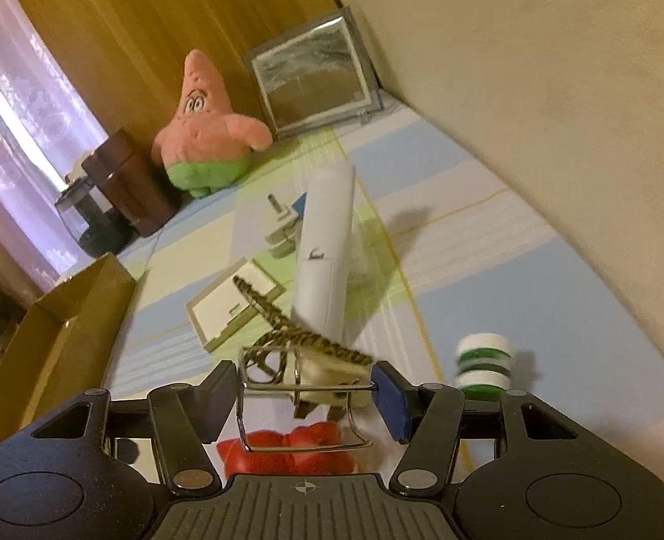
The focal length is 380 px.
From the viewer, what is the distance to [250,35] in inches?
22.09

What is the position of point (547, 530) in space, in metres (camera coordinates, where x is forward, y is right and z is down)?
(0.041, 0.033, 0.038)

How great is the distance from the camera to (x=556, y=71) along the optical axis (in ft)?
0.508

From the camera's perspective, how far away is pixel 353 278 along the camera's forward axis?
0.303 metres

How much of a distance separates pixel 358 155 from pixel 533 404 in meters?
0.427

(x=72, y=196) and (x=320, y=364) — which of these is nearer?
(x=320, y=364)

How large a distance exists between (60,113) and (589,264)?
181.3cm

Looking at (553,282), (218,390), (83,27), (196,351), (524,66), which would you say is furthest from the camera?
(83,27)

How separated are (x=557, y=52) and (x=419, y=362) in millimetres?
191

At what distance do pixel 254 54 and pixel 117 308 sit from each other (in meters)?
0.459

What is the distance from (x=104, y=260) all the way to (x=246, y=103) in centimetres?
36.5

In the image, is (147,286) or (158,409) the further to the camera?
(147,286)

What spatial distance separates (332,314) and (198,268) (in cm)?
25.8

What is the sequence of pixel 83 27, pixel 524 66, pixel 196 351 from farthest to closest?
1. pixel 83 27
2. pixel 196 351
3. pixel 524 66

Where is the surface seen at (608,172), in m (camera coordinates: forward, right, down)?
(0.154, 0.143, -0.050)

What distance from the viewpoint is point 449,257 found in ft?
0.895

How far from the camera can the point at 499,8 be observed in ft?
0.552

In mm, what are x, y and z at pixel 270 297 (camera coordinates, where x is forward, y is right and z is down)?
(330, -54, 24)

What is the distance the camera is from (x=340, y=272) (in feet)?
0.857

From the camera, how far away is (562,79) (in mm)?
154

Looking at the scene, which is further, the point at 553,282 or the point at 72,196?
the point at 72,196

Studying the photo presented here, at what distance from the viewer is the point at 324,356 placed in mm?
203

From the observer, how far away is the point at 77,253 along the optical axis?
162.2 centimetres
